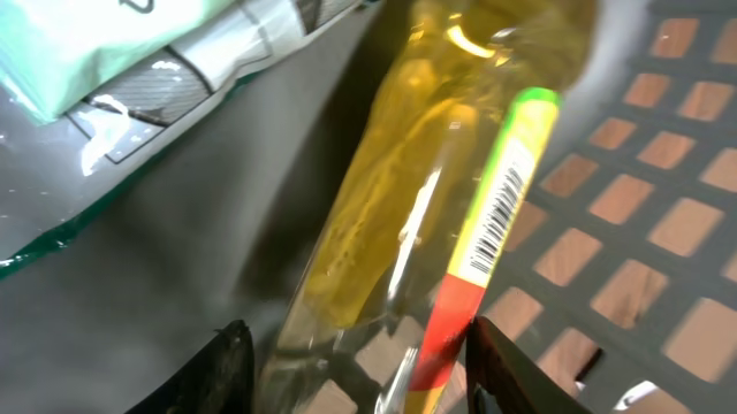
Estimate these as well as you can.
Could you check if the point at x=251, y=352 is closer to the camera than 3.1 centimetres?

no

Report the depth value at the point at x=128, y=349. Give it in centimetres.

Roughly 10.2 centimetres from the viewpoint.

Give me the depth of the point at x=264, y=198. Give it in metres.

Its depth is about 0.106 metres.

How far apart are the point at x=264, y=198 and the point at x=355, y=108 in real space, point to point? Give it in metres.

Just about 0.038 metres.

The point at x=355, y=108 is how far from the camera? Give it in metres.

0.112 metres or so.

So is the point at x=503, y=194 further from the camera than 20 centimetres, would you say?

no

